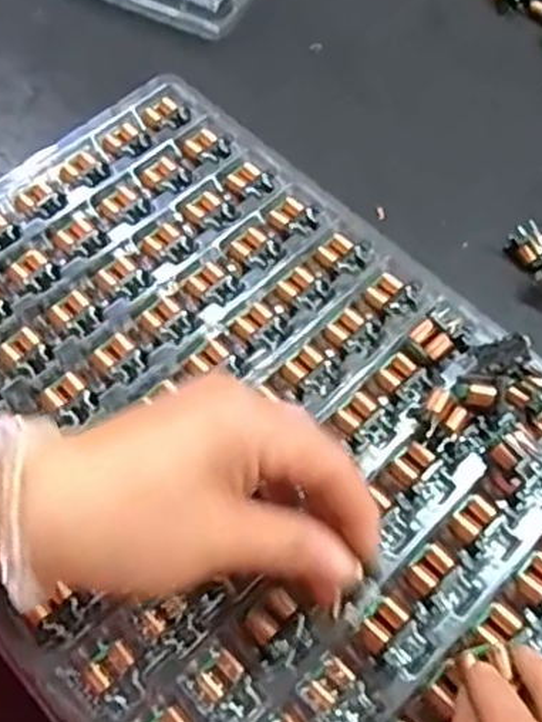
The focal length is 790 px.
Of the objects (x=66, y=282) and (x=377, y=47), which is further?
(x=377, y=47)

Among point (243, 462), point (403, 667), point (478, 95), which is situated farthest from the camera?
point (478, 95)

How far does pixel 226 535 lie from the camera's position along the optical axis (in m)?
0.249

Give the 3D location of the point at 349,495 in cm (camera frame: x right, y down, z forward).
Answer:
(2.6, 4.3, 26.1)

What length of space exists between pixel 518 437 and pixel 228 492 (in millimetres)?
141

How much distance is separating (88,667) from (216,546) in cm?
10.0

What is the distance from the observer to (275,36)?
47.8cm

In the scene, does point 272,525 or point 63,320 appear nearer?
point 272,525

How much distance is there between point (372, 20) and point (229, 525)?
0.367 m

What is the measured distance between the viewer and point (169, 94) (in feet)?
1.379

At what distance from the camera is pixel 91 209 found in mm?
390

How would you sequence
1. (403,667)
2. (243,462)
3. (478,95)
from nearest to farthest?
(243,462) → (403,667) → (478,95)

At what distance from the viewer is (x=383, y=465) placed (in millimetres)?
338

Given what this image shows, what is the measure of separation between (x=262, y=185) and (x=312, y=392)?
4.55 inches

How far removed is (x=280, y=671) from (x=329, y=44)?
36.2 cm

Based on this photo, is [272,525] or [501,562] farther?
[501,562]

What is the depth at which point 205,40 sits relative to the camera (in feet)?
1.553

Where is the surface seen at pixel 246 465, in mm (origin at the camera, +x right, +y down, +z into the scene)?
(-7, 32, 245)

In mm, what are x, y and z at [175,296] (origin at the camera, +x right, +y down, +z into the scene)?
(-45, -31, 368)

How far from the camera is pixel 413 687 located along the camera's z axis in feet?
0.978

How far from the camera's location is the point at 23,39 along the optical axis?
18.62 inches

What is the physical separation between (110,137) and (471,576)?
27.7 cm

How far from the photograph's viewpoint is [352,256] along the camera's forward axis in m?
0.379
